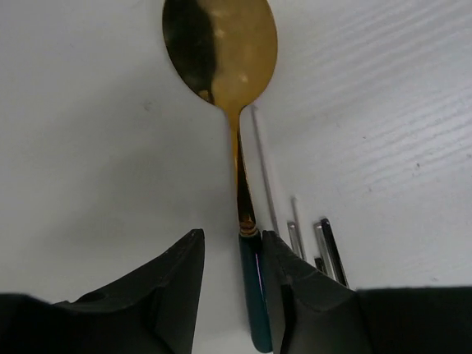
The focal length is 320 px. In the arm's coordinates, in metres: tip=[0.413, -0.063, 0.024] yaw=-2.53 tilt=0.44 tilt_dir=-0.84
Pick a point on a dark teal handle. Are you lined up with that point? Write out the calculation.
Dark teal handle: pixel (251, 245)
Spot straight below the gripper: (232, 228)
Offset right in the image ≈ 0.009 m
Offset up in the image ≈ -0.008 m
Image right, in the arm's axes = (cos(yaw), sin(yaw)) = (cos(-2.53), sin(-2.53)) = (-0.819, -0.574)
Image up, in the arm's axes = (-sin(yaw), cos(yaw)) = (0.574, -0.819)
Move = offset right × image right + offset up × image up = 0.009 × (-0.819, -0.574) + (-0.008) × (0.574, -0.819) = (-0.012, 0.001) m
New position = tip + move = (0.413, -0.063) + (-0.012, 0.001) = (0.401, -0.062) m
Length of the move = √((-0.012)² + 0.001²) = 0.012 m
Lined up (within 0.02 m)? 0.012 < 0.02, so yes
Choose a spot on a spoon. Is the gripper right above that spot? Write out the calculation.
Spoon: pixel (221, 41)
Spot straight below the gripper: (232, 228)
Offset right in the image ≈ -0.003 m
Offset up in the image ≈ 0.081 m
Image right, in the arm's axes = (cos(yaw), sin(yaw)) = (cos(-2.53), sin(-2.53)) = (-0.819, -0.574)
Image up, in the arm's axes = (-sin(yaw), cos(yaw)) = (0.574, -0.819)
Move = offset right × image right + offset up × image up = -0.003 × (-0.819, -0.574) + 0.081 × (0.574, -0.819) = (0.049, -0.065) m
New position = tip + move = (0.413, -0.063) + (0.049, -0.065) = (0.462, -0.128) m
Length of the move = √(0.049² + (-0.065)²) = 0.081 m
Lined up (within 0.02 m)? 0.081 ≥ 0.02, so no
